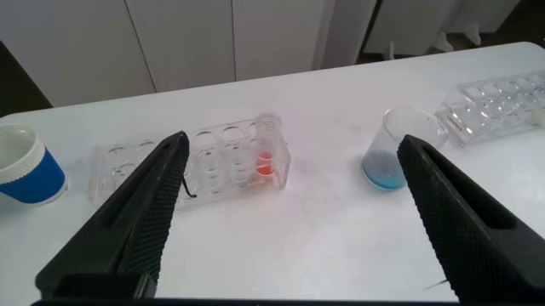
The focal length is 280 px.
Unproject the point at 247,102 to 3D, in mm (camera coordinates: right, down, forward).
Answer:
(-37, -90, 501)

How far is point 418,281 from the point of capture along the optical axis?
1.089ft

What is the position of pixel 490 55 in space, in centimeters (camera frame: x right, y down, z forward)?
(52.4, -22.7, 63.9)

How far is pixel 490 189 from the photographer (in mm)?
418

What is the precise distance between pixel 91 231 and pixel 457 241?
0.104 meters

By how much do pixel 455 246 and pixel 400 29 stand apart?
74.36 inches

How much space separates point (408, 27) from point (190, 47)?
1.287 meters

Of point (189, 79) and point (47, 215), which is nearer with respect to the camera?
point (47, 215)

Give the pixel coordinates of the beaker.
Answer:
(393,149)

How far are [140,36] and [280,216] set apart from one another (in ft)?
3.525

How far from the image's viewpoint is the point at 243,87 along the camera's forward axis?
1.729 ft

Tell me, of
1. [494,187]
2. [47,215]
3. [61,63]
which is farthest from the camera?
[61,63]

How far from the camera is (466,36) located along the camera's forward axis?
2.015 meters

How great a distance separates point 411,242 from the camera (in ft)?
1.183

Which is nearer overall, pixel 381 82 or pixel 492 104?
pixel 492 104

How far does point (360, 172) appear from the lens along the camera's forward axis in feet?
1.386

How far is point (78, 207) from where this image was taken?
36.5 cm

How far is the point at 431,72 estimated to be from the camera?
58.5 cm
